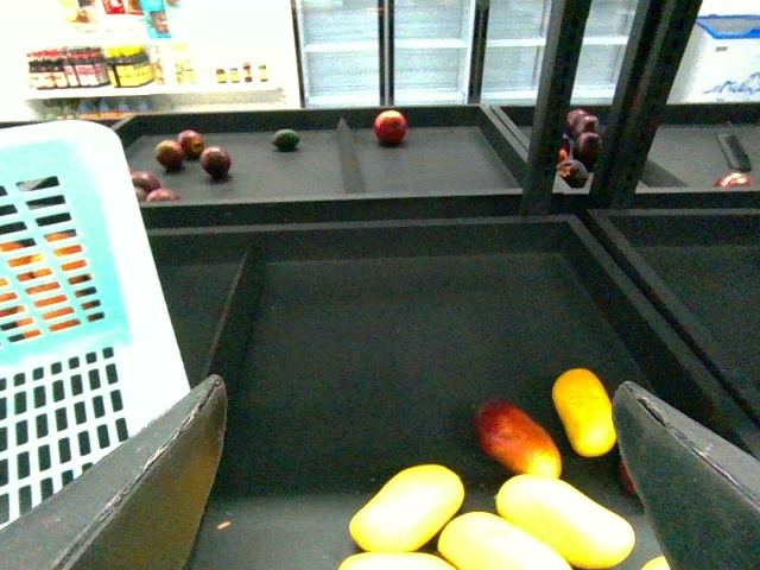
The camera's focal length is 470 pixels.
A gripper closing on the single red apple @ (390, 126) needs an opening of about 10.4 centimetres.
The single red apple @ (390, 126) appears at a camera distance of 140.3 centimetres.
